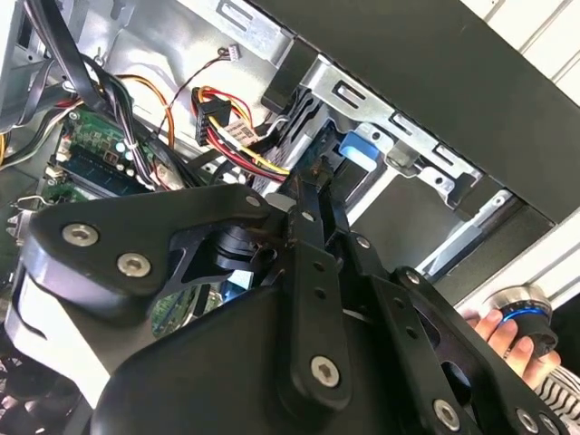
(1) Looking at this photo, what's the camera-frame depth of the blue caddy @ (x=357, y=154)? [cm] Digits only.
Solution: 14.8
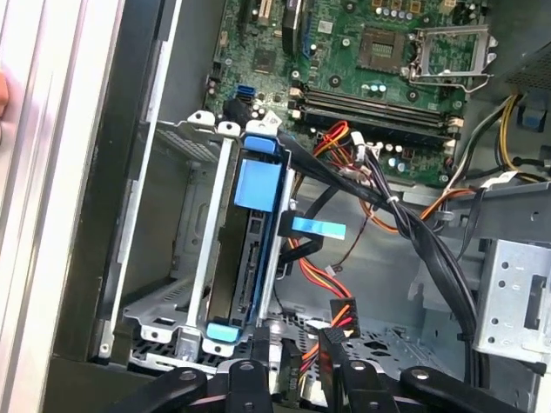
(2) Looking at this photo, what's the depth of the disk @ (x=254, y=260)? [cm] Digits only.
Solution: 19.5
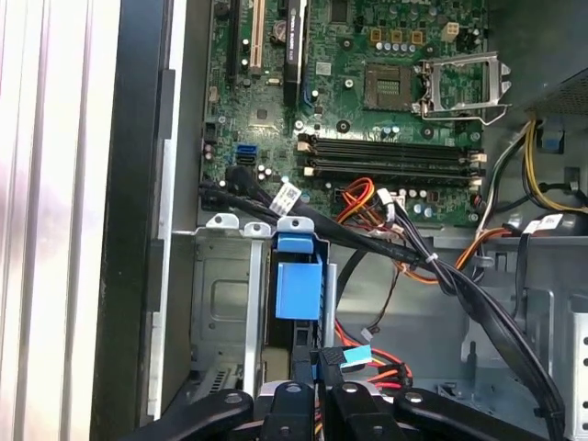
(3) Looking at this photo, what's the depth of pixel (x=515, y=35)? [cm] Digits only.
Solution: 29.4
